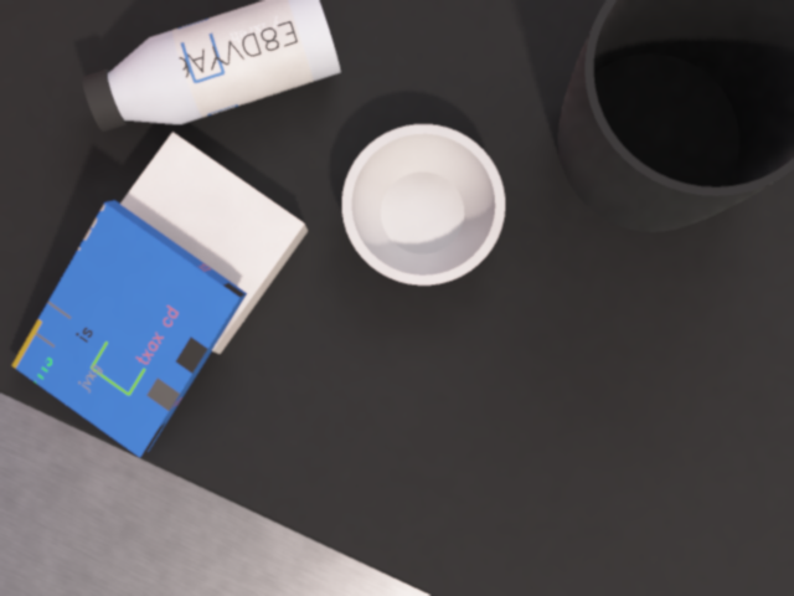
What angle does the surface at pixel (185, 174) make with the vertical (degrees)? Approximately 90 degrees
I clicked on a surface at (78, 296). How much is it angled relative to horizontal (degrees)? Approximately 20 degrees
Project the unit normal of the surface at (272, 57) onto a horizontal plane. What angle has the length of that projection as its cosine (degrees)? Approximately 58 degrees
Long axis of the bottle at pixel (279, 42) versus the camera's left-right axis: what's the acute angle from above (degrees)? Approximately 18 degrees
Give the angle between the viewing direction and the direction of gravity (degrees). Approximately 6 degrees
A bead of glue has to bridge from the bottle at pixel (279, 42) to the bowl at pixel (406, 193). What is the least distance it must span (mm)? Approximately 43 millimeters
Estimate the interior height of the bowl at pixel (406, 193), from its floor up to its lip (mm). Approximately 25 millimeters
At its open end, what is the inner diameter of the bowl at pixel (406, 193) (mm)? Approximately 74 millimeters
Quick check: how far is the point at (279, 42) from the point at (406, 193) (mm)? Approximately 103 millimeters
